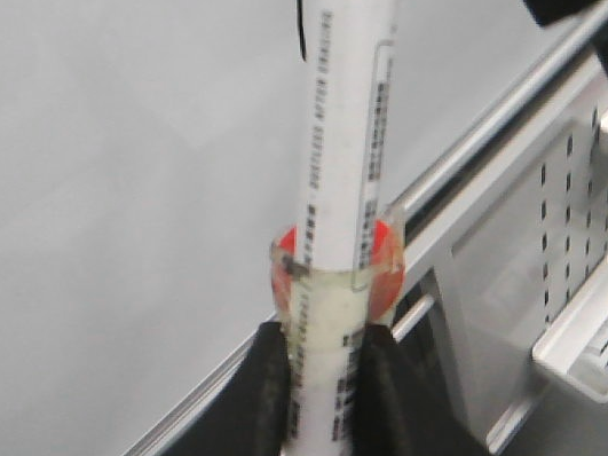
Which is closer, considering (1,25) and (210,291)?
(1,25)

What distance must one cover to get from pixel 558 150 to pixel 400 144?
0.733 feet

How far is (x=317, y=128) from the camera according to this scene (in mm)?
90

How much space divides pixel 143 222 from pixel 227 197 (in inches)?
1.50

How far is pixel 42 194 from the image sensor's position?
0.195 meters

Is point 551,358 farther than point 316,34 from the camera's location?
Yes

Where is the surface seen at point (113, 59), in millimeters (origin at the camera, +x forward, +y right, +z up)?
(191, -64, 57)

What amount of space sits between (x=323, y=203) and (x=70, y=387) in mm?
184

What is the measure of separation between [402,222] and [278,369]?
0.143ft

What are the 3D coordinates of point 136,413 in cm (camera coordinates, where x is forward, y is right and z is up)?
(26.4, -7.5, -8.3)

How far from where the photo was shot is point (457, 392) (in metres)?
0.507

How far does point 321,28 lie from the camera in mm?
84

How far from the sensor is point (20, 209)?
19.2 centimetres

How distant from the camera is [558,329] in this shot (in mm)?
621

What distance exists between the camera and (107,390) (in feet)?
0.810

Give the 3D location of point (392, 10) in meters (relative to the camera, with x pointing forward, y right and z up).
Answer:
(0.084, 0.013, 0.033)

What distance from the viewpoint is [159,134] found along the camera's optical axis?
0.213 m

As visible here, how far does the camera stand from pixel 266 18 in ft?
0.729

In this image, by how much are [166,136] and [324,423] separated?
0.140 metres

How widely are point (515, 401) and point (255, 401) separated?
639 millimetres

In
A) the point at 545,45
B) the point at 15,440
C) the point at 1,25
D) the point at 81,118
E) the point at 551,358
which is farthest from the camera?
the point at 551,358

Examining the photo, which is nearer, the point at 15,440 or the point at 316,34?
the point at 316,34

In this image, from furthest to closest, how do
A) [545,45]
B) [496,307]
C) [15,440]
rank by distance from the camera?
[496,307], [545,45], [15,440]
